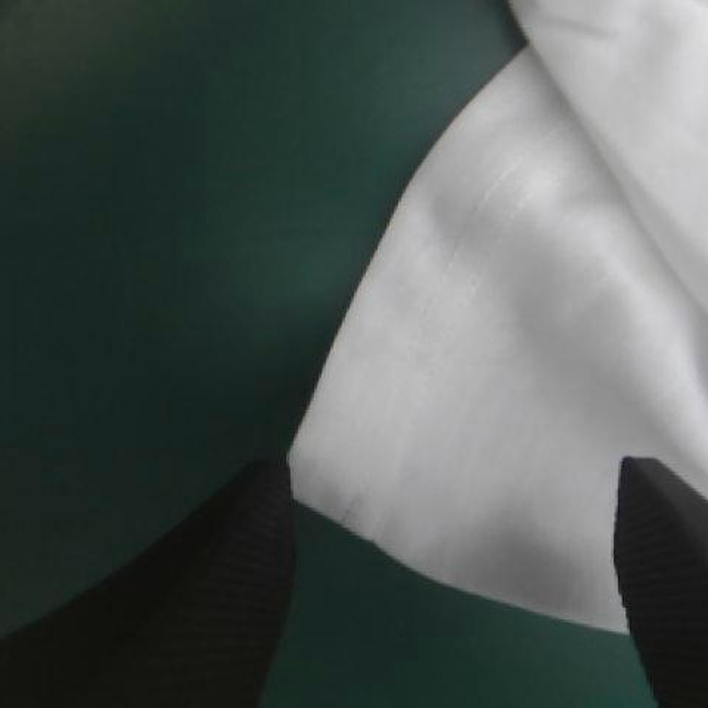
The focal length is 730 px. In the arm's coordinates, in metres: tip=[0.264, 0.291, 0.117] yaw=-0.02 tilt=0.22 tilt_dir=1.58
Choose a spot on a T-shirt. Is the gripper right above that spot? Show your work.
T-shirt: pixel (561, 370)
Spot straight below the gripper: (447, 460)
Error right in the image ≈ 0.022 m
Error up in the image ≈ 0.019 m
Image right, in the arm's axes = (cos(yaw), sin(yaw)) = (cos(-0.02), sin(-0.02)) = (1.000, -0.020)
Image up, in the arm's axes = (-sin(yaw), cos(yaw)) = (0.020, 1.000)
Move = error right * image right + error up * image up = 0.022 * (1.000, -0.020) + 0.019 * (0.020, 1.000) = (0.022, 0.019) m
Goal = tip + move = (0.264, 0.291) + (0.022, 0.019) = (0.286, 0.310) m
Distance to move = sqrt(0.022^2 + 0.019^2) = 0.029 m
Lined up (within 0.02 m)? 0.029 >= 0.02, so no
